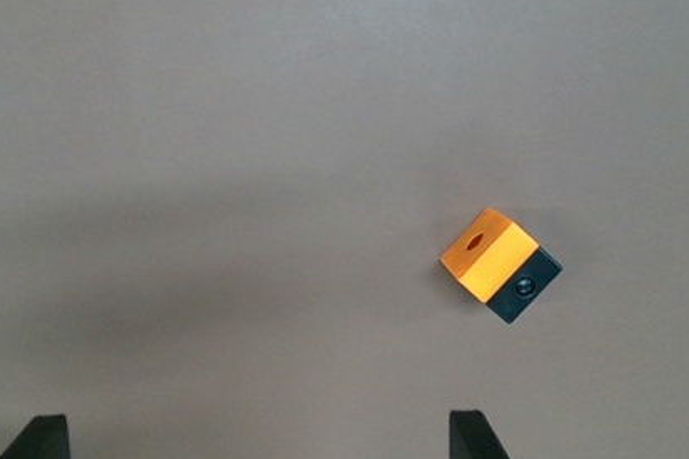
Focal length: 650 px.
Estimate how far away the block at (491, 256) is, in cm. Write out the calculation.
Physical size ≈ 8.7 cm
Opposite edges: (465, 232), (535, 296)
Apparent size = √((535 - 465)² + (296 - 232)²) = 95 px
Depth = focal length × physical size / apparent size = 650 × 8.7 / 95 = 59.5 cm
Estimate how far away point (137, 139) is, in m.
0.616
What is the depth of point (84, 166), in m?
0.619
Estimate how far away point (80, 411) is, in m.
0.658
